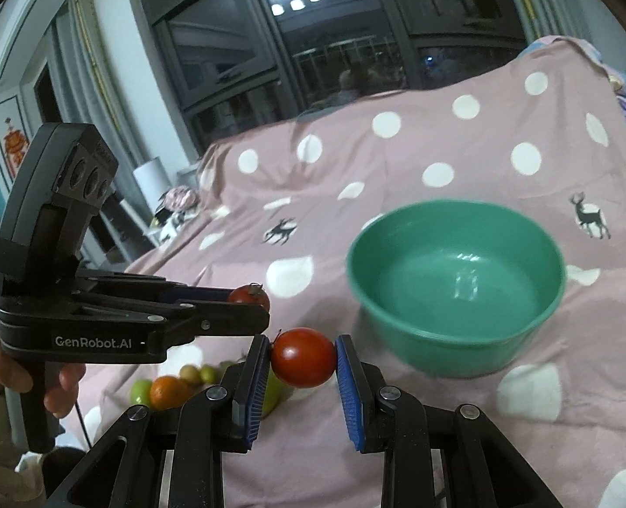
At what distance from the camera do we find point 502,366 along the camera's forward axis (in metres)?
0.165

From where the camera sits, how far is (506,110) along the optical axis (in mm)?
409

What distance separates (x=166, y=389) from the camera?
216 mm

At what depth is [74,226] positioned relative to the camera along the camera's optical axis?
102 mm

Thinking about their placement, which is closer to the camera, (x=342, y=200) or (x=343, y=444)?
(x=343, y=444)

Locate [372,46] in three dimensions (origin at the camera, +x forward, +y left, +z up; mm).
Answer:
(966, -287, 974)

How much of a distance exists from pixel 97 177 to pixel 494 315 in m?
0.343

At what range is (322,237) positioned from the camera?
46.6 cm

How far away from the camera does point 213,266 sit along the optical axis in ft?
1.430

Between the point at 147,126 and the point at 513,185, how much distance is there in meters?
1.690

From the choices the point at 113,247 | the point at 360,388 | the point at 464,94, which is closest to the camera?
the point at 360,388

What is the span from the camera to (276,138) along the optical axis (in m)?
0.672

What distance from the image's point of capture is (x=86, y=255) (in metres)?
1.855

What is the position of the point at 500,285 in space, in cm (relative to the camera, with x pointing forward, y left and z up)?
(24.7, -21.0, -3.1)

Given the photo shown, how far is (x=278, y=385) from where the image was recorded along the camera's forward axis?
0.213m

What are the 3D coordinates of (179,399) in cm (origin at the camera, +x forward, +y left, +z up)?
(21.8, 13.3, -14.4)

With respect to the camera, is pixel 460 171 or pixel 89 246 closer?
pixel 460 171

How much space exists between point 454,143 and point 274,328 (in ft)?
1.695

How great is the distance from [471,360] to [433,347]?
0.107 feet

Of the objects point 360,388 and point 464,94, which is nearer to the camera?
point 360,388

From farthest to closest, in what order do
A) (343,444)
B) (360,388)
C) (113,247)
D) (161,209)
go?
1. (113,247)
2. (161,209)
3. (343,444)
4. (360,388)

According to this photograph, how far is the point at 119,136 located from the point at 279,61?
0.999m

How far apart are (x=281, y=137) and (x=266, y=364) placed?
0.667m
